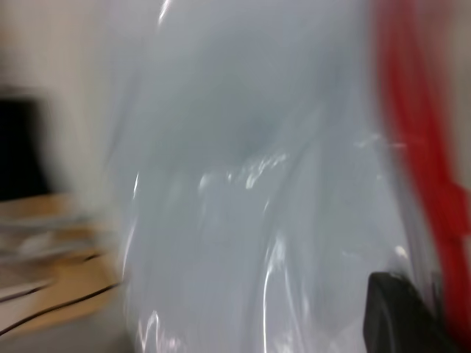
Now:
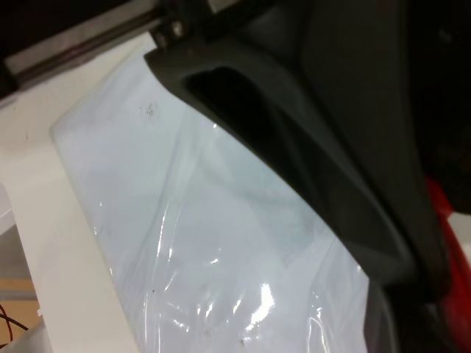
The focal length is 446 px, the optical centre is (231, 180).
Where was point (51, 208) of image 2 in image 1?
[56, 88]
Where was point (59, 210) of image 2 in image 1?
[61, 87]
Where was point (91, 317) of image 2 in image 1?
[107, 175]
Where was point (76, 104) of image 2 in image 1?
out of view
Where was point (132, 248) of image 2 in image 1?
[120, 94]
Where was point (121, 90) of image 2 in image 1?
out of view
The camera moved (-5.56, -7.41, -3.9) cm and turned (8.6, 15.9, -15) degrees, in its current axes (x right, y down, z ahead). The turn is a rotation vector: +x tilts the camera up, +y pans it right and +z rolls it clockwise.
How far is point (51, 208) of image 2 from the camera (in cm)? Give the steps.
In image 1: (56, 88)
Lens distortion: small
With the camera's turn undone = (56, 88) rotated by (-8.6, -15.9, 15) degrees = (-72, 82)
Shift in y = 82 - 208 = -126 px
Pixels from centre = 82 - 180 = -98 px
Depth = (focal length * move down - pixels from centre * move ahead) / shift = (446 * (-7.41) - (-98) * (-3.9)) / (-126) = (-3304.86 - 382.2) / (-126) = -3687.06 / (-126) = 29.3 cm
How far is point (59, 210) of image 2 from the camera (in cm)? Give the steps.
In image 1: (61, 87)
Lens distortion: small
With the camera's turn undone = (61, 87) rotated by (-8.6, -15.9, 15) degrees = (-66, 83)
Shift in y = 83 - 210 = -127 px
Pixels from centre = 83 - 180 = -97 px
Depth = (focal length * move down - pixels from centre * move ahead) / shift = (446 * (-7.41) - (-97) * (-3.9)) / (-127) = (-3304.86 - 378.3) / (-127) = -3683.16 / (-127) = 29.0 cm
